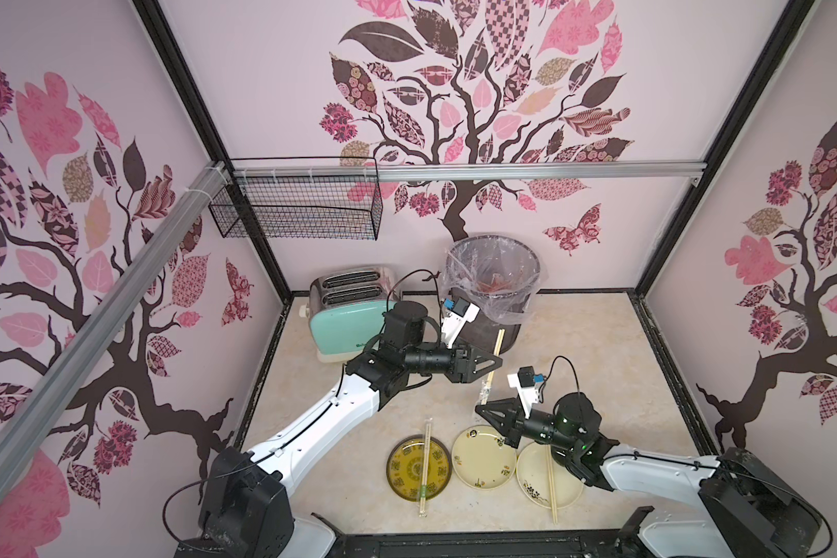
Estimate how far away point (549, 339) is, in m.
1.13
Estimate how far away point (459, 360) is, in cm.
64.0
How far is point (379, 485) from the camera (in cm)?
84.6
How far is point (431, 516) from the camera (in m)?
0.81
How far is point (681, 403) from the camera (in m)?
1.00
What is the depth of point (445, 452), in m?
0.89
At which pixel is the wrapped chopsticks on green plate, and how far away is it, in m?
(427, 445), 0.883 m
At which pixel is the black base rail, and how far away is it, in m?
(465, 554), 0.766 m
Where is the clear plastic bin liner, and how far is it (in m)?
(500, 274), 1.070 m
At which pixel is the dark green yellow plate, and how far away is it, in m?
(405, 460), 0.883 m
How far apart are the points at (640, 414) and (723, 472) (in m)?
0.50
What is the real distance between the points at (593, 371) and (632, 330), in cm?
21.1
